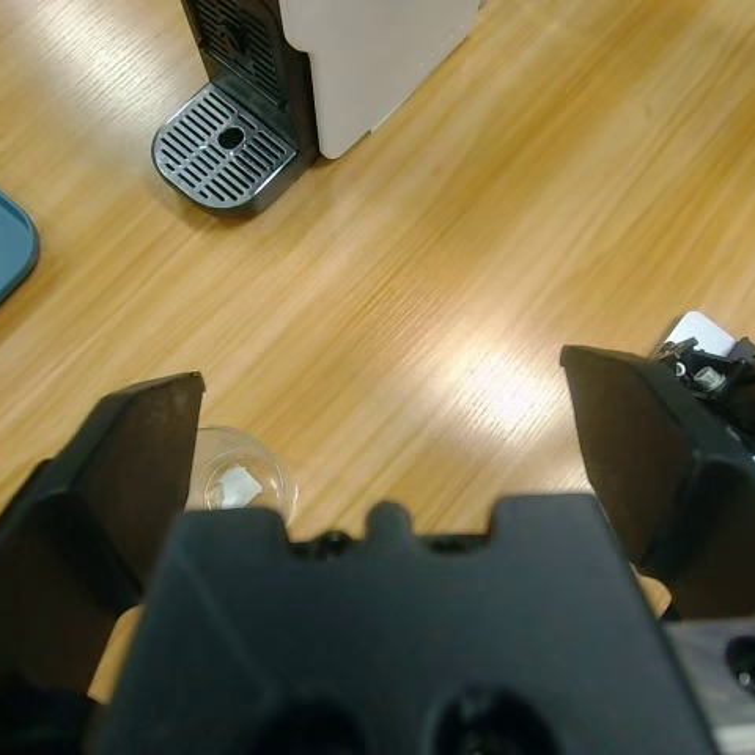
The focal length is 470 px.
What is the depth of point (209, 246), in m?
0.34
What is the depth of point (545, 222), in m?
0.36
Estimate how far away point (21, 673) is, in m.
0.07
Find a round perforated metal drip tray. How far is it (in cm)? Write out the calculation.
Position in the image: (216, 153)
Endpoints: (176, 113), (259, 193)
Size in the image = √((259 − 176)² + (193 − 113)²) = 115 px
True size ≈ 8.3 cm
Depth = focal length × true size / size in the image = 470 × 8.3 / 115 = 33.9 cm
